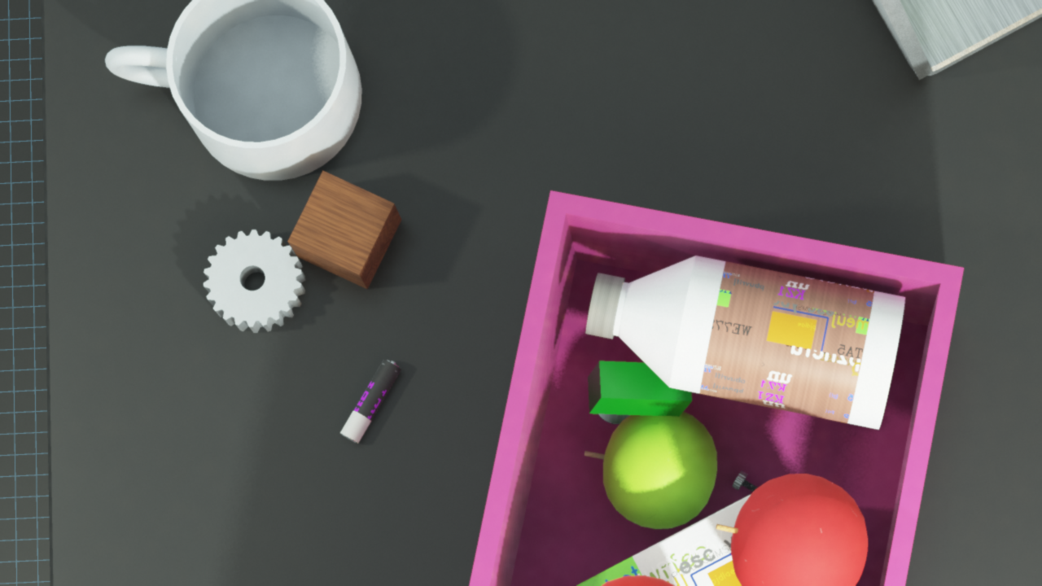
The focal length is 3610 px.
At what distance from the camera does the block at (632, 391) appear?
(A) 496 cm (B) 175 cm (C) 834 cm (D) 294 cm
(B)
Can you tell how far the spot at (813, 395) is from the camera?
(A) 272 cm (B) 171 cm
(B)
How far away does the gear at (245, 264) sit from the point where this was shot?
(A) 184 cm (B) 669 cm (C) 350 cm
(A)
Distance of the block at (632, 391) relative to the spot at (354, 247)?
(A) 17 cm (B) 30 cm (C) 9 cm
(A)
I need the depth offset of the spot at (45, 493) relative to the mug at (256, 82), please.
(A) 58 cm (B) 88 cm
(B)
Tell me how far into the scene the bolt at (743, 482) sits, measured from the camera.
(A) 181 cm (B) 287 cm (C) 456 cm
(A)
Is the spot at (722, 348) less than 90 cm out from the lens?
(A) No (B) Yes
(A)
